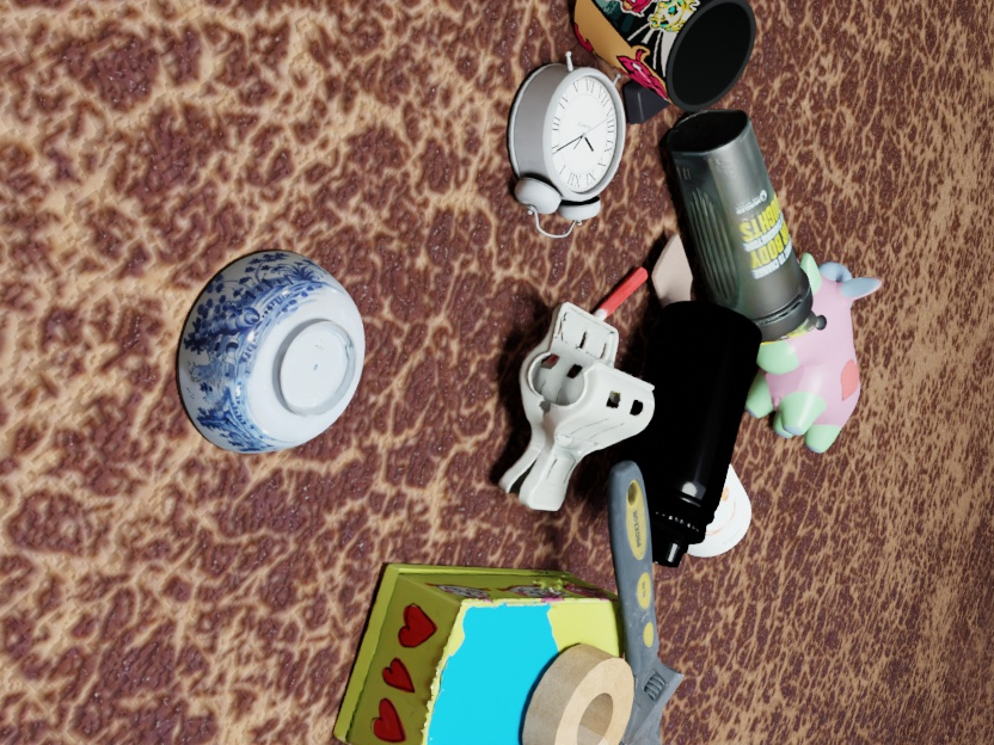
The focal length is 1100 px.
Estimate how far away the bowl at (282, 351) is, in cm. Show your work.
Edges: (271, 250), (271, 452)
Physical span across the view ≈ 10.9 cm
Span in the image = 452 − 250 = 202 px
Distance = focal length × physical span / span in the image = 1100 × 10.9 / 202 = 59.4 cm
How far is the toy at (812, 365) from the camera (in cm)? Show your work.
Edges: (849, 270), (780, 437)
Physical span across the view ≈ 18.1 cm
Span in the image = √((849 − 780)² + (437 − 270)²) = 181 px
Distance = focal length × physical span / span in the image = 1100 × 18.1 / 181 = 110.0 cm
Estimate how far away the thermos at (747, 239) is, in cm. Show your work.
Edges: (693, 112), (775, 340)
Physical span across the view ≈ 20.7 cm
Span in the image = √((775 − 693)² + (340 − 112)²) = 242 px
Distance = focal length × physical span / span in the image = 1100 × 20.7 / 242 = 94.1 cm
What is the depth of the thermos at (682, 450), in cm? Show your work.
Edges: (725, 307), (655, 561)
Physical span across the view ≈ 21.0 cm
Span in the image = √((725 − 655)² + (561 − 307)²) = 263 px
Distance = focal length × physical span / span in the image = 1100 × 21.0 / 263 = 87.8 cm
